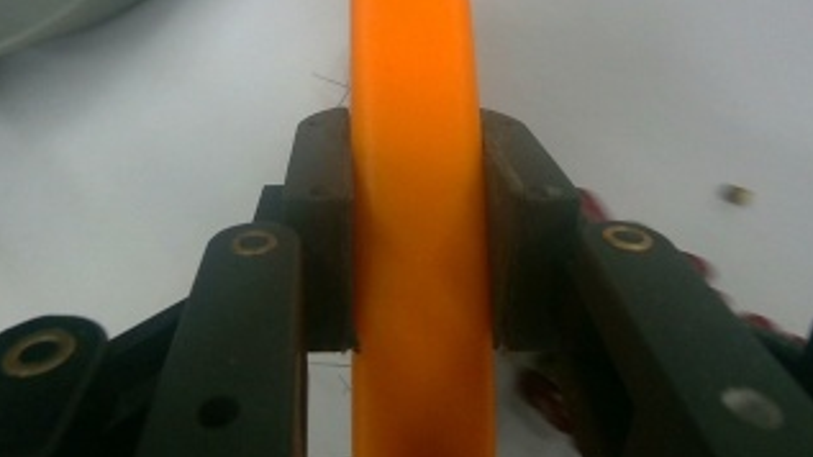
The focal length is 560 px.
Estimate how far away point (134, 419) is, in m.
0.063
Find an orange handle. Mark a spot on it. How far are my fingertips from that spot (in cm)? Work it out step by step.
Where the fingertips would meet: pixel (409, 204), depth ≈ 11.2 cm
Orange handle: pixel (421, 365), depth ≈ 8.1 cm
Forward = object depth − fingertip depth = 8.1 − 11.2 = -3.1 cm
Right of the fingertips ≈ -0.1 cm
Down from the fingertips ≈ 2.1 cm
Distance = √(forward² + right² + down²) = √((-3.1)² + (-0.1)² + 2.1²) = 3.7 cm
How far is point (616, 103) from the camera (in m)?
0.140
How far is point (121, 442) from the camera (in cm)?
6.1
